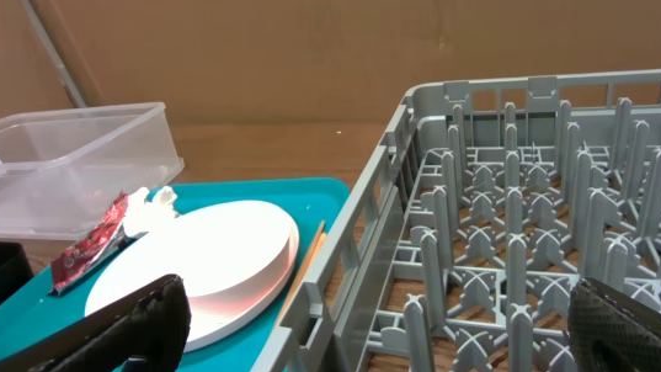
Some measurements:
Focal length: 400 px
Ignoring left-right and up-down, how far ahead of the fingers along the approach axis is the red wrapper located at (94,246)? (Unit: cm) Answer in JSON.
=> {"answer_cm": 26.2}
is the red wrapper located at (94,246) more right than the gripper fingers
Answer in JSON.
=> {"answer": false}
